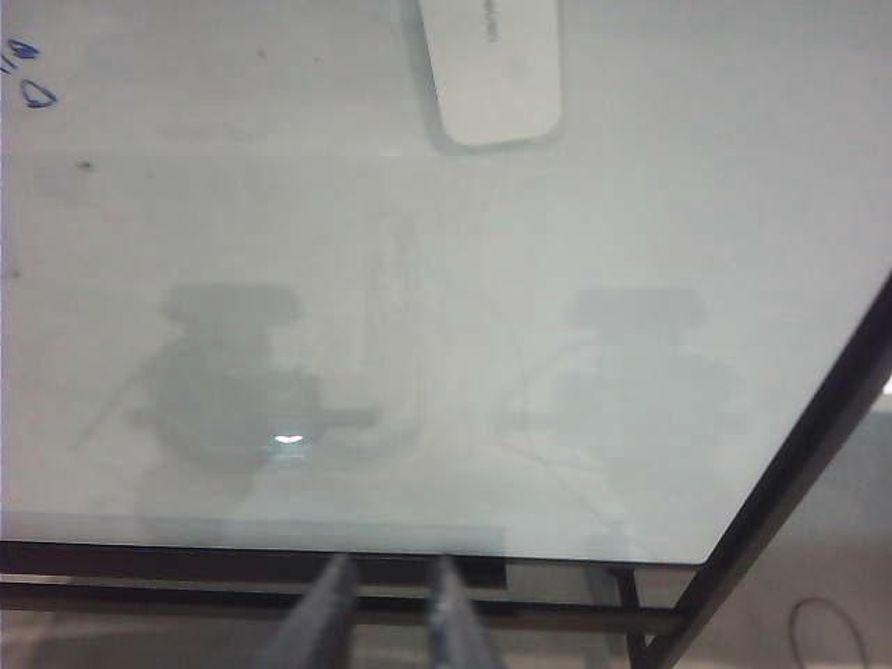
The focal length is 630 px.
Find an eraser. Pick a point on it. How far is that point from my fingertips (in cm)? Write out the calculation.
Where the fingertips would meet: at (394, 579), depth ≈ 9.6 cm
Eraser: at (495, 71), depth ≈ 33.2 cm
Ahead = object depth - fingertip depth = 33.2 - 9.6 = 23.6 cm
Right of the fingertips ≈ 3.1 cm
Down from the fingertips ≈ -17.3 cm
Straight-line distance = sqrt(ahead^2 + right^2 + down^2) = sqrt(23.6^2 + 3.1^2 + (-17.3)^2) = 29.4 cm
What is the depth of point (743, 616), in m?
1.114
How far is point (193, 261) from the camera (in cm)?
41.9
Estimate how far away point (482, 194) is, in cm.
38.4
